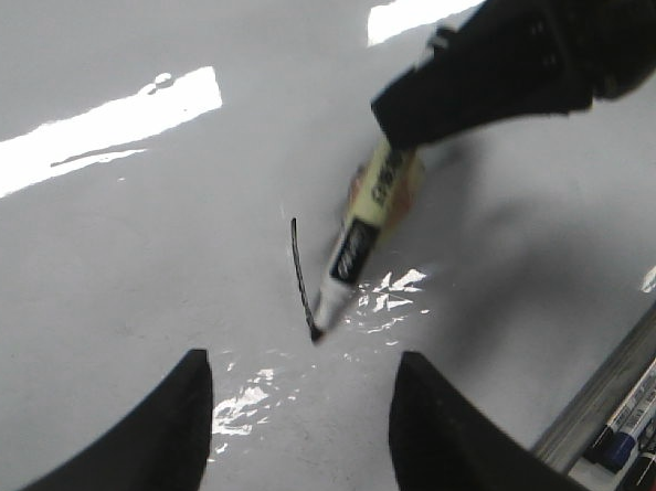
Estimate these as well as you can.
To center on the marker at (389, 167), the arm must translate right.
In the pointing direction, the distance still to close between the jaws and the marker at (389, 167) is 113 mm.
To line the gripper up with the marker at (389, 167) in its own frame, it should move 36 mm to the right and 21 mm up.
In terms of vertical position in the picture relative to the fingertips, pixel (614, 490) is further down.
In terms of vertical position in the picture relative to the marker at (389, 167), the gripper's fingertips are further down.
